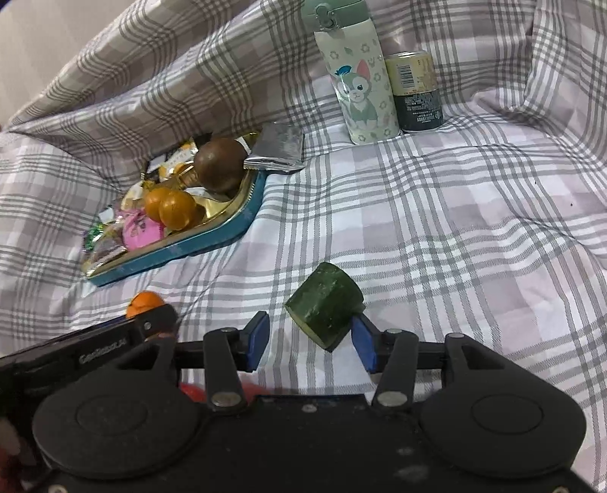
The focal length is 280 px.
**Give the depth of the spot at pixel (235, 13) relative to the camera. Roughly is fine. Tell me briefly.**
The spot at pixel (235, 13) has a depth from the camera of 26 centimetres.

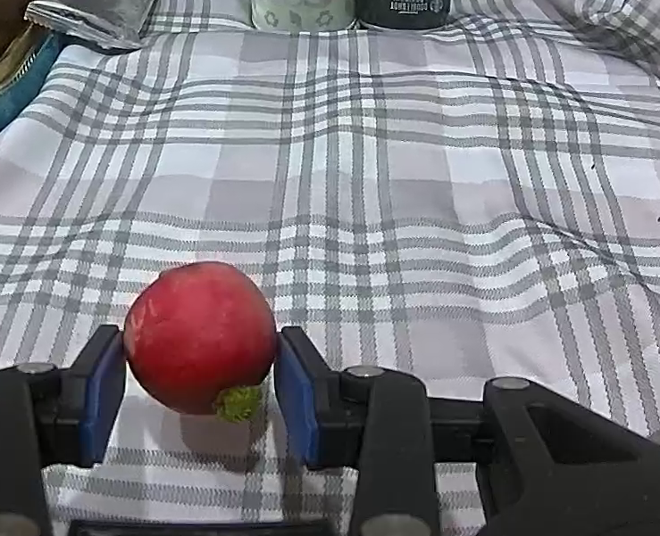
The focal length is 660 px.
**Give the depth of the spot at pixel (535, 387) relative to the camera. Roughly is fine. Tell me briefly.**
The spot at pixel (535, 387) has a depth from the camera of 10 centimetres.

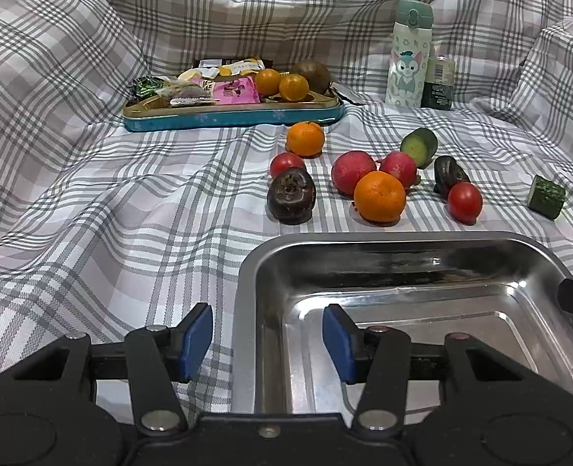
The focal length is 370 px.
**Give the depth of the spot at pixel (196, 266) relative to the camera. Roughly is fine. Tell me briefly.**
The spot at pixel (196, 266) has a depth from the camera of 25 centimetres.

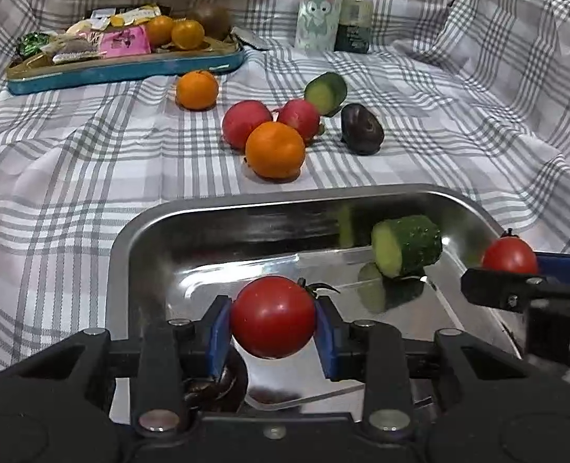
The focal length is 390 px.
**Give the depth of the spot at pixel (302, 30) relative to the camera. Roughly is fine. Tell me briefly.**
The spot at pixel (302, 30) has a depth from the camera of 53 centimetres.

